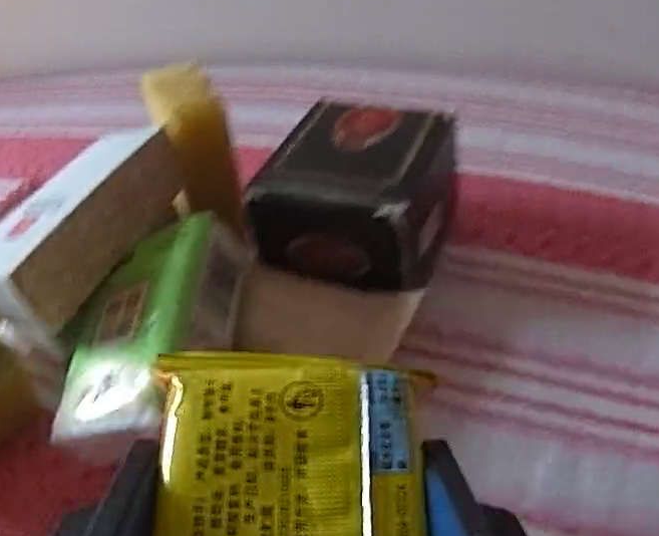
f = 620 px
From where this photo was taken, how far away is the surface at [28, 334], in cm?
17.1
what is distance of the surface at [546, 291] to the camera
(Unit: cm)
20.0
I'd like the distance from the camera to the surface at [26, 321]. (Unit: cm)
16.5
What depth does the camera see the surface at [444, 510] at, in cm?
9.3
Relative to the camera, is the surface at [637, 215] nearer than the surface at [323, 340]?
No.
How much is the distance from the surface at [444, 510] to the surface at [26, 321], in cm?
13.2
